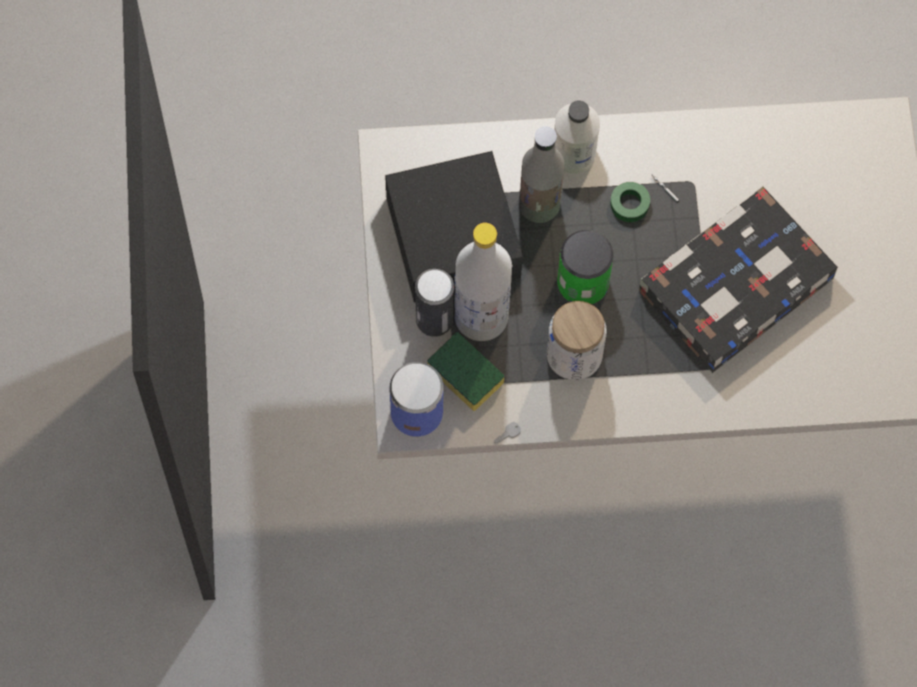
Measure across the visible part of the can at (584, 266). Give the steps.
True size ≈ 7.2 cm
Edges: (559, 263), (610, 269)
Apparent size = √((610 − 559)² + (269 − 263)²) = 51 px
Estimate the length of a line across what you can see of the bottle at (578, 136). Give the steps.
True size ≈ 6.0 cm
Edges: (556, 136), (598, 136)
Apparent size = 598 − 556 = 42 px
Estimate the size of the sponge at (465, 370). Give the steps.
True size ≈ 9.9 cm
Edges: (441, 347), (490, 395)
Apparent size = √((490 − 441)² + (395 − 347)²) = 69 px
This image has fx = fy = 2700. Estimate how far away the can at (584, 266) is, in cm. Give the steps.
Distance from the camera = focal length × true size / apparent size = 2700 × 7.2 / 51 = 381.2 cm
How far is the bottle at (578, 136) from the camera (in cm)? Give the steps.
Distance from the camera = focal length × true size / apparent size = 2700 × 6.0 / 42 = 385.7 cm
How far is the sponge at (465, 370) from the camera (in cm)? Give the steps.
Distance from the camera = focal length × true size / apparent size = 2700 × 9.9 / 69 = 387.4 cm
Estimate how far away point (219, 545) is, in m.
4.419
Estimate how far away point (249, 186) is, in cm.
464.4
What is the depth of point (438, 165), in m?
3.834
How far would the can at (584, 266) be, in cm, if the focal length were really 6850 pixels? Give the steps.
Distance from the camera = focal length × true size / apparent size = 6850 × 7.2 / 51 = 967.1 cm
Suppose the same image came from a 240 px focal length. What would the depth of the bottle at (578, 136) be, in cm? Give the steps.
Distance from the camera = focal length × true size / apparent size = 240 × 6.0 / 42 = 34.3 cm
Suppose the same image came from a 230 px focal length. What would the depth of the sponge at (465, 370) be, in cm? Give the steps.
Distance from the camera = focal length × true size / apparent size = 230 × 9.9 / 69 = 33.0 cm
